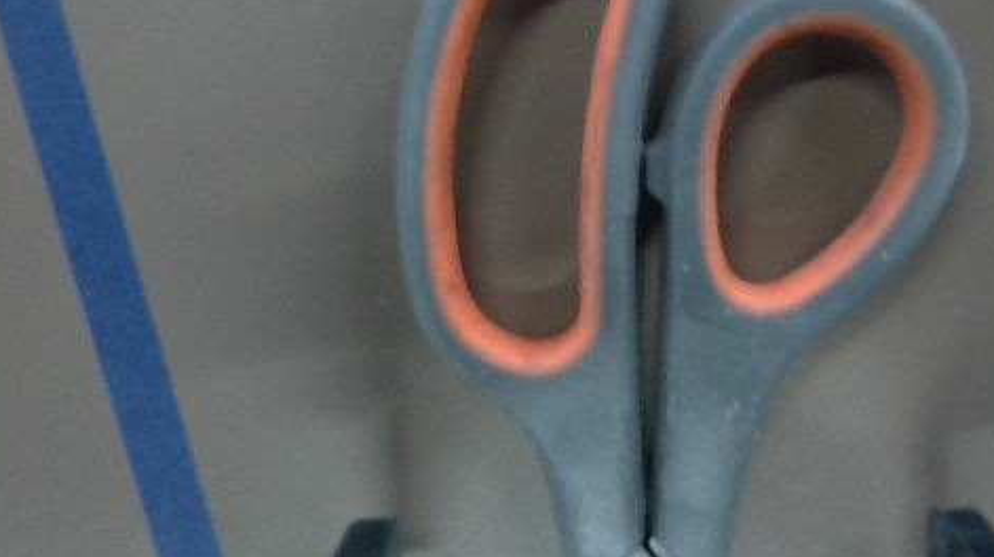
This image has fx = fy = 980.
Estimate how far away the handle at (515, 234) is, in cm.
14.2
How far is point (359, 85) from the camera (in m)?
0.146
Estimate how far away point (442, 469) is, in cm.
15.3
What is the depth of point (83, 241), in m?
0.149
